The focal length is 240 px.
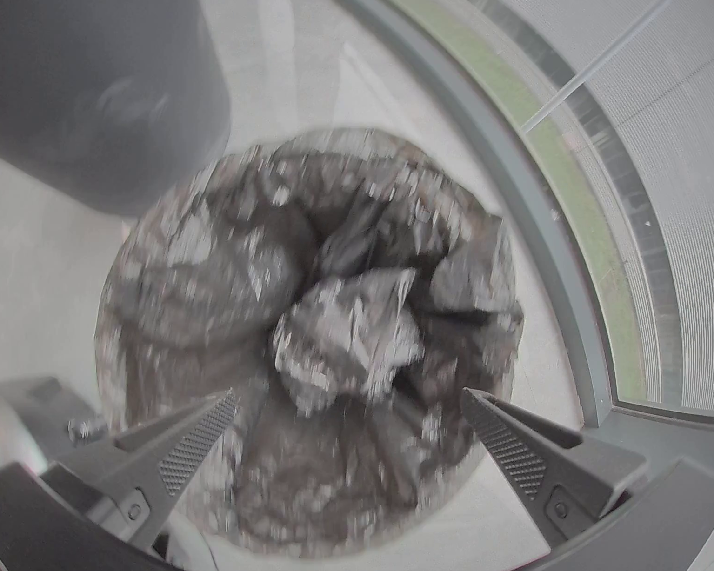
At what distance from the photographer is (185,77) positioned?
17.4 cm

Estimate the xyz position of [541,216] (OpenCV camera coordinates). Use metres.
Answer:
(0.338, -0.121, 0.369)

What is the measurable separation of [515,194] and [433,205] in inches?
15.06

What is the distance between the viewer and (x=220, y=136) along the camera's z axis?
0.303 meters

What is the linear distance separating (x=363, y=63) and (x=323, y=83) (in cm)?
11.7

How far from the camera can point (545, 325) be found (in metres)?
0.400

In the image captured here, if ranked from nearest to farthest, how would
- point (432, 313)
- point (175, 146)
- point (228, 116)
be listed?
point (432, 313) < point (175, 146) < point (228, 116)

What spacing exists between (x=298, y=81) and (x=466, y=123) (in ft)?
1.114

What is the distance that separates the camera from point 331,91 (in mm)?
383

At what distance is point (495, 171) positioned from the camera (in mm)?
393

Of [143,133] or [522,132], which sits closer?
[143,133]

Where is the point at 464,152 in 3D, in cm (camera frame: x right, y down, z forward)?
(21.1, -25.4, 40.8)

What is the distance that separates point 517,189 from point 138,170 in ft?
1.895

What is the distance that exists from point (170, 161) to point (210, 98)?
0.101m

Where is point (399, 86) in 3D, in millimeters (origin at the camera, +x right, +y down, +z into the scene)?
(94, -409, 405)

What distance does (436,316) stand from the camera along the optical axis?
0.150m

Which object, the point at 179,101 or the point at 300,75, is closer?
the point at 179,101

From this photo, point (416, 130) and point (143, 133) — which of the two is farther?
point (416, 130)

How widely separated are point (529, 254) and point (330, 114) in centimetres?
45.4

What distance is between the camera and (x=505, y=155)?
37.1cm

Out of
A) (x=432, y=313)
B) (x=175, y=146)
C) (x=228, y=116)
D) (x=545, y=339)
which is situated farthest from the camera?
(x=545, y=339)

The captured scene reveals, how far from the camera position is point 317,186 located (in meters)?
0.130

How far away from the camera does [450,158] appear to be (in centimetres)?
40.2
